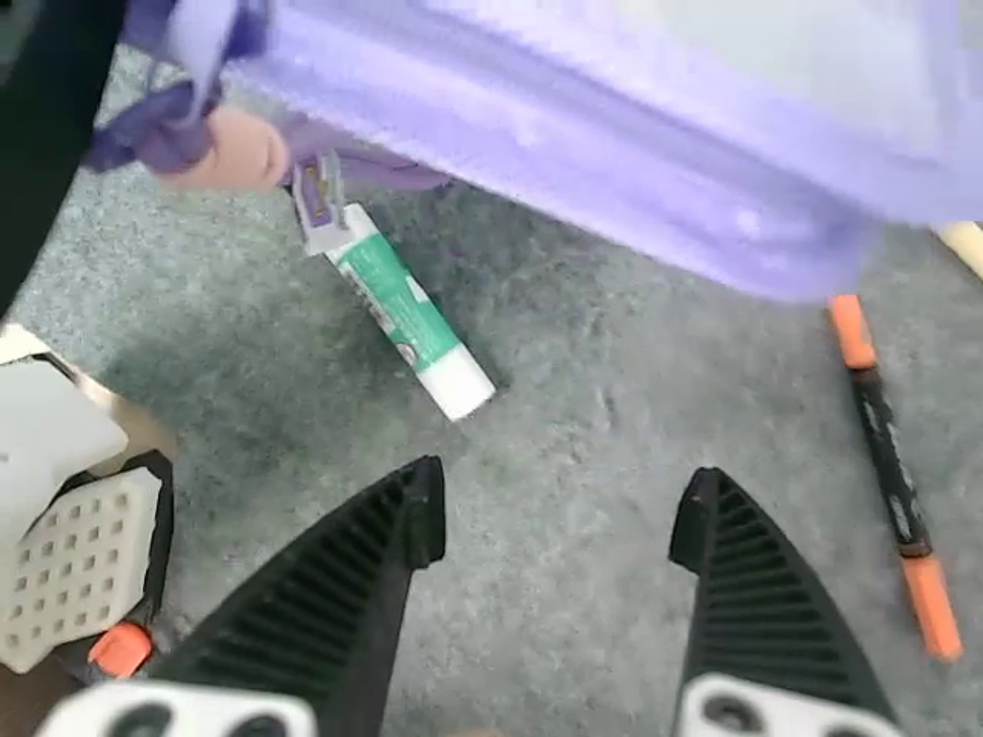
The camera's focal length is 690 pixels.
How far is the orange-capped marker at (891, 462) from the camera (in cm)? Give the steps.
Real size ≈ 13.8 cm
Endpoints: (845, 295), (947, 660)
Size in pixels = √((947 − 845)² + (660 − 295)²) = 379 px
Depth = focal length × real size / size in pixels = 690 × 13.8 / 379 = 25.1 cm
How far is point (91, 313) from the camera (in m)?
0.25
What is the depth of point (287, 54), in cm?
9.4
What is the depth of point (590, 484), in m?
0.26
